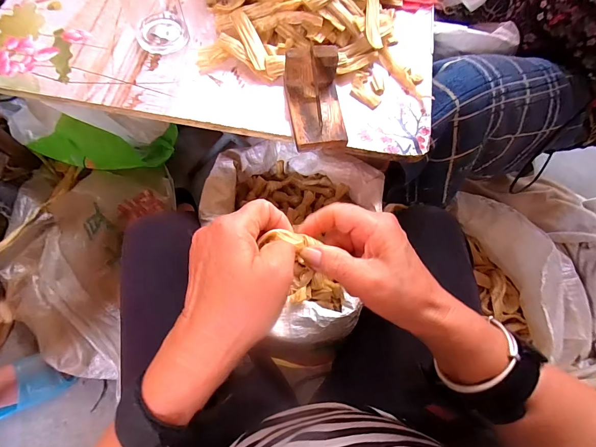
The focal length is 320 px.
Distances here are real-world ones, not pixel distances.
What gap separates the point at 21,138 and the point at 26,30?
1.226 ft

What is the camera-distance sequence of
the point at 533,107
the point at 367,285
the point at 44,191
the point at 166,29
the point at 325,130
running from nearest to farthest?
1. the point at 367,285
2. the point at 325,130
3. the point at 166,29
4. the point at 533,107
5. the point at 44,191

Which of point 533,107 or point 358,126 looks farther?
point 533,107

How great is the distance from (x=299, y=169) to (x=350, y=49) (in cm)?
19.0

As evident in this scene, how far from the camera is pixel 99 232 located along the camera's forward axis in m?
0.617

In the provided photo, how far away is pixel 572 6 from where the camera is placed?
0.484 metres

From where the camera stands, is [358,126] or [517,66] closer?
[358,126]

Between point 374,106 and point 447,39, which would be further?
point 447,39

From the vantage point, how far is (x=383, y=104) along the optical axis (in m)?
0.418

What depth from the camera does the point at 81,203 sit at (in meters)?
0.651

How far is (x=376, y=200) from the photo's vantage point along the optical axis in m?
0.427

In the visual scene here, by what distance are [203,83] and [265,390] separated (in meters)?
0.392

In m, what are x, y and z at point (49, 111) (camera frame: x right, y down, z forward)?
(-0.436, -0.196, 0.561)

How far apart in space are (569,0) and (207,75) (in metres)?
0.553

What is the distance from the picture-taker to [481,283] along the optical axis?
2.191 ft

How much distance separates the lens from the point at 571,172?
909 mm

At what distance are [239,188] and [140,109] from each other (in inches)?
7.50

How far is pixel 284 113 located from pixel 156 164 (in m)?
0.408

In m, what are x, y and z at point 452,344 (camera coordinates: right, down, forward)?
(0.111, 0.087, 0.230)

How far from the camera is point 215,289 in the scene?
19.5 cm

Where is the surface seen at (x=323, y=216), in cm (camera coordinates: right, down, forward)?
(2.0, -0.6, 25.7)

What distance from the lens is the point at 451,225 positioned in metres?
0.466

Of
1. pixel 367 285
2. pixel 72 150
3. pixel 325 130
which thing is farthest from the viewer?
pixel 72 150
